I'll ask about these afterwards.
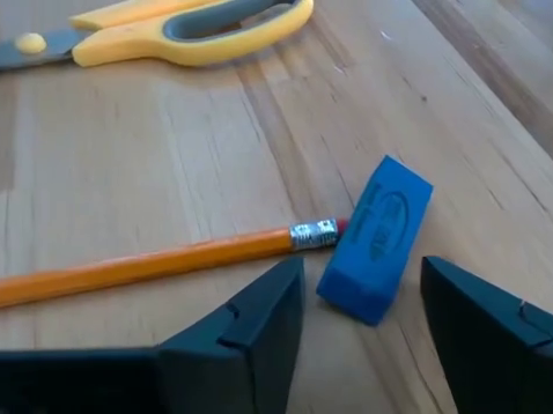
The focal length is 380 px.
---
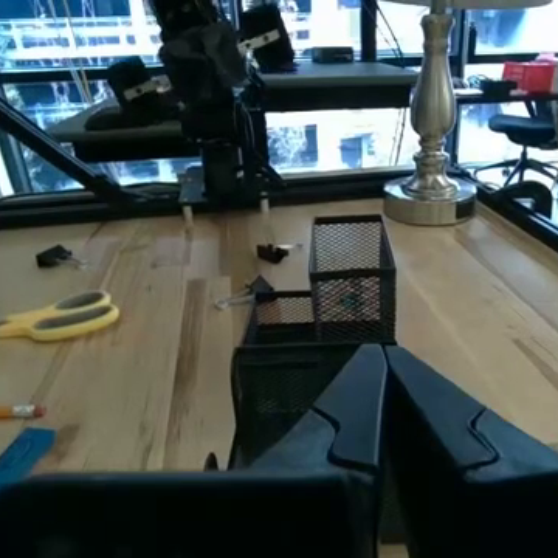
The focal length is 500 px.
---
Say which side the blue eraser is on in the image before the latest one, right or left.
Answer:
right
